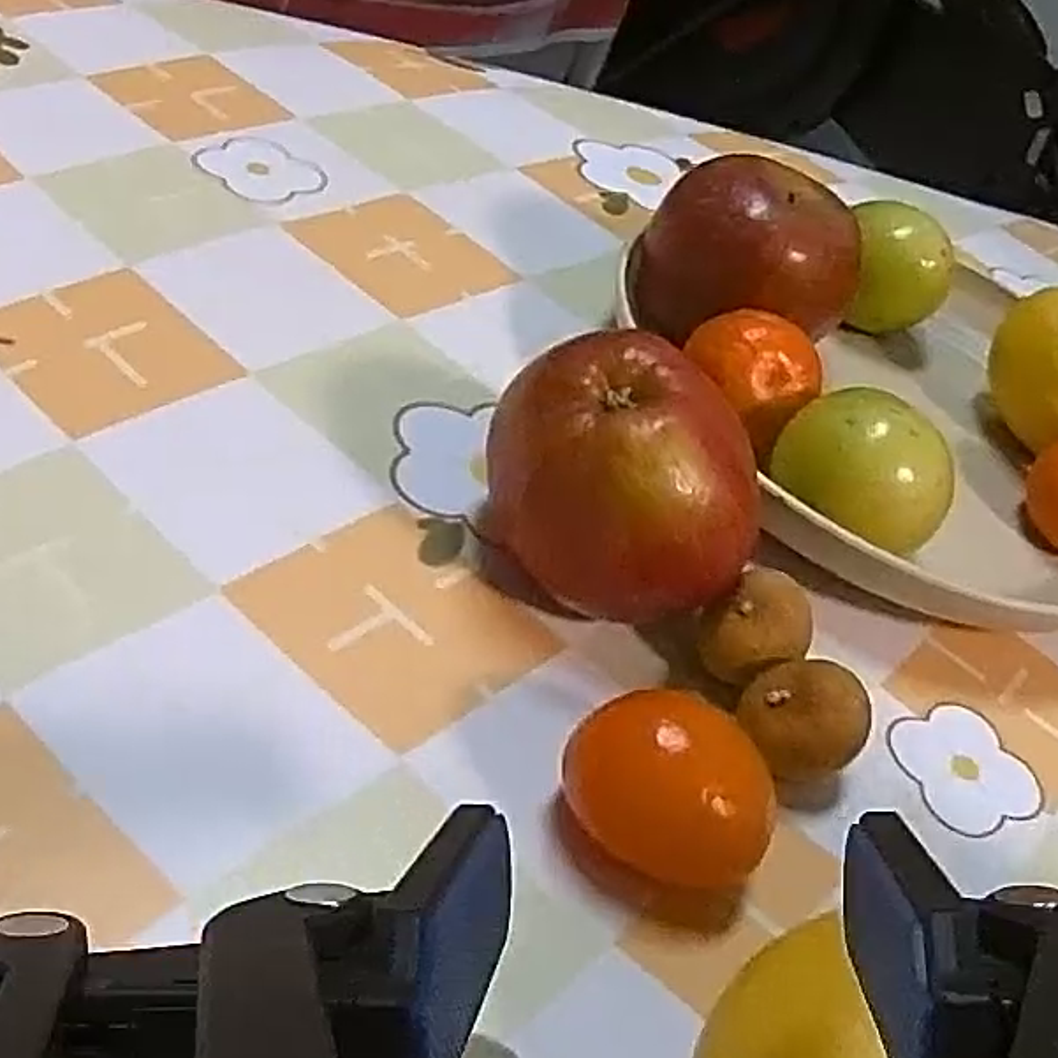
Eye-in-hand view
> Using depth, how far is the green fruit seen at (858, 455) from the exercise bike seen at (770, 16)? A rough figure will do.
About 122 cm.
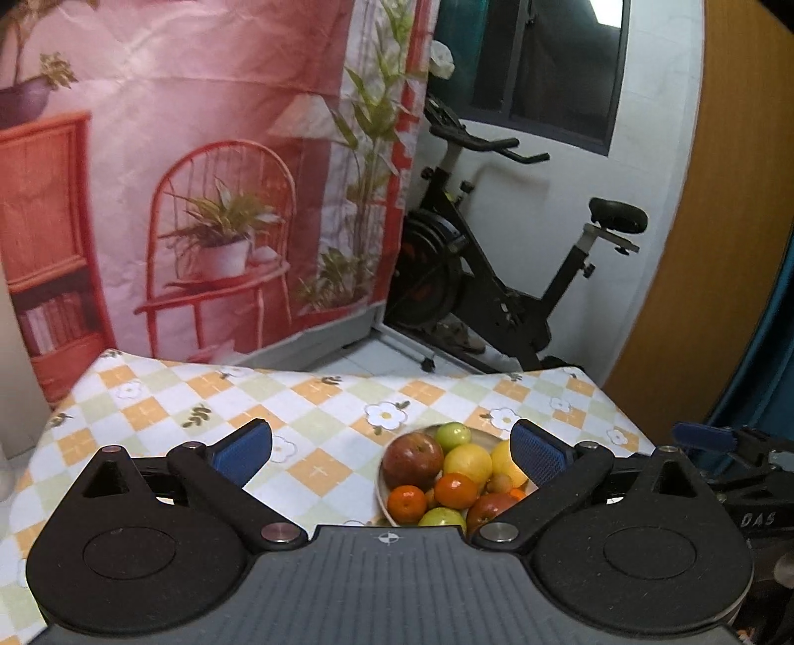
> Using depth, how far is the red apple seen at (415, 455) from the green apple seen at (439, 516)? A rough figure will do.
About 7 cm.
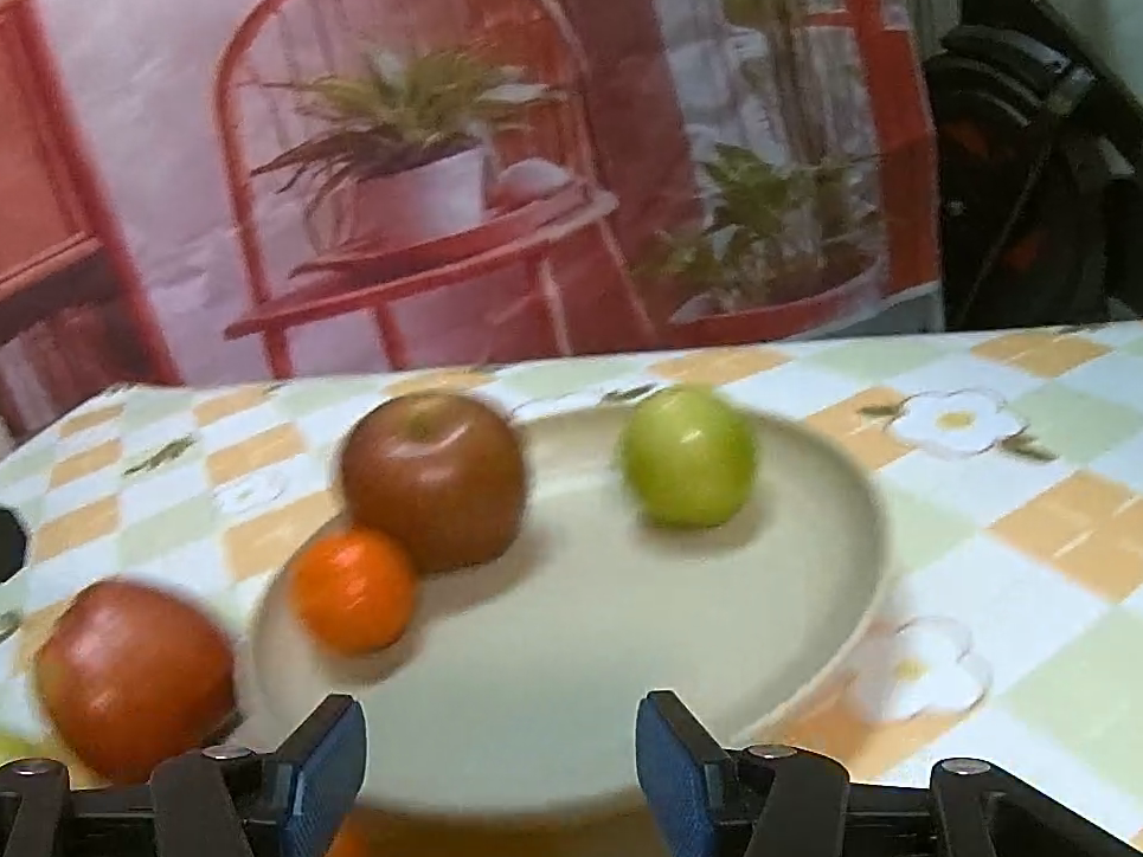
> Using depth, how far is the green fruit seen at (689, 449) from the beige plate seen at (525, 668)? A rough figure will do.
About 8 cm.
